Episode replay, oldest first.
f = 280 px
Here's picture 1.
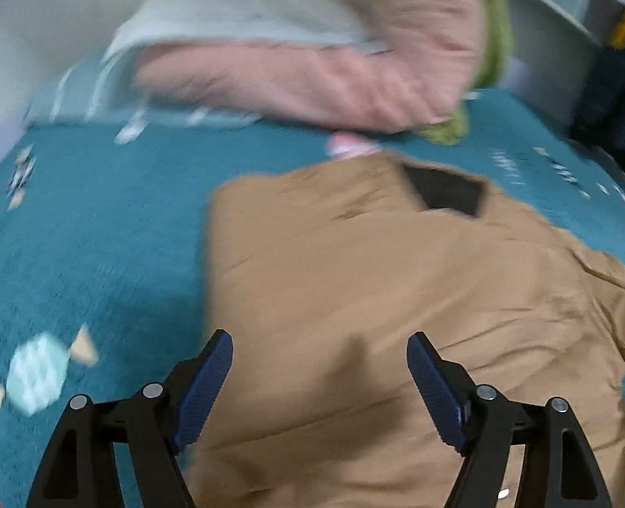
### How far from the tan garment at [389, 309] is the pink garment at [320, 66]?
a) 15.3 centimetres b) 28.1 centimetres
b

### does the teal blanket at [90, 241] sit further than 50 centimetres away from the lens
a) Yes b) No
b

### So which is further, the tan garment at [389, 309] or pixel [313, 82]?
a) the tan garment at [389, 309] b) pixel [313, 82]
b

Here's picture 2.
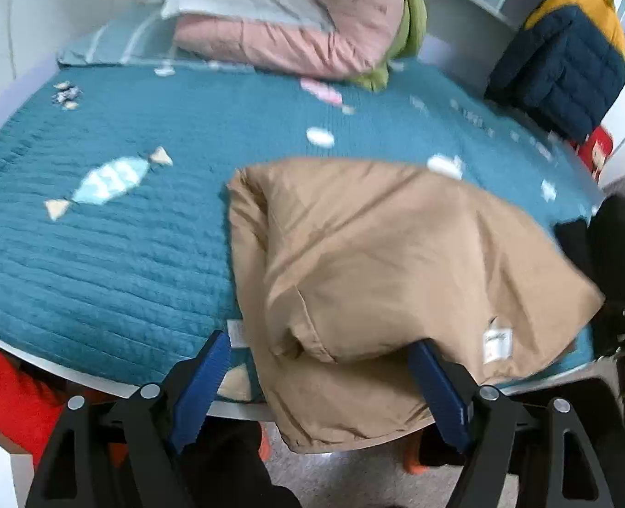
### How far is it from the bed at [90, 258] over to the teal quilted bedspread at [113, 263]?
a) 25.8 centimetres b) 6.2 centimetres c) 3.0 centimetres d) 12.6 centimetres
c

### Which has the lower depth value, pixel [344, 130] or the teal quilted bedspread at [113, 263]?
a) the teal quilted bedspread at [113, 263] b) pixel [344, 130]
a

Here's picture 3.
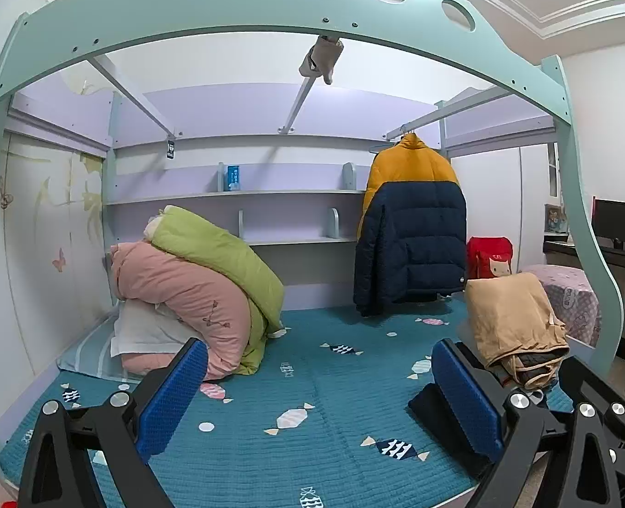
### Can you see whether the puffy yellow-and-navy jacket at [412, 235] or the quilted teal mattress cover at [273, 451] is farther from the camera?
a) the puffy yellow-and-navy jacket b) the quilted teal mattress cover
a

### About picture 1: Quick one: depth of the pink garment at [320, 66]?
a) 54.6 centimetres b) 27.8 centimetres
b

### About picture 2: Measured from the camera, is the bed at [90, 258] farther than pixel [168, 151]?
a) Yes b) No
b

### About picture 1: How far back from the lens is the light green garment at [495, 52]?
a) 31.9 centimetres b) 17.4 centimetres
a

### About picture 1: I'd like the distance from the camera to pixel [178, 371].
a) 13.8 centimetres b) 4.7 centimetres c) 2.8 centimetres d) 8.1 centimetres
d

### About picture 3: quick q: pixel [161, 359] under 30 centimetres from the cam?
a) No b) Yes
a

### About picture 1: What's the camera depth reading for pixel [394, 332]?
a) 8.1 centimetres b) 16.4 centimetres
b

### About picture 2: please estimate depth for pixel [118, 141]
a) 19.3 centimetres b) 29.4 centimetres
b

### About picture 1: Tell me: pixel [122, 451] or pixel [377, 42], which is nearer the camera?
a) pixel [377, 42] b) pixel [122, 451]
b

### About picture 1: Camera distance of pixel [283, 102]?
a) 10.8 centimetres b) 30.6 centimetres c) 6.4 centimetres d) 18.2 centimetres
b

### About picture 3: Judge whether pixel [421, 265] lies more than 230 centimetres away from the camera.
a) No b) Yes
a

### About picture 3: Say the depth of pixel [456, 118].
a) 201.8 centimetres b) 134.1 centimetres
b

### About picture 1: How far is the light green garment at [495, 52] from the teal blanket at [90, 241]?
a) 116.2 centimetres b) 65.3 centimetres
b

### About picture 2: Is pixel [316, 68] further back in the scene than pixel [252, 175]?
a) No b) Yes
b

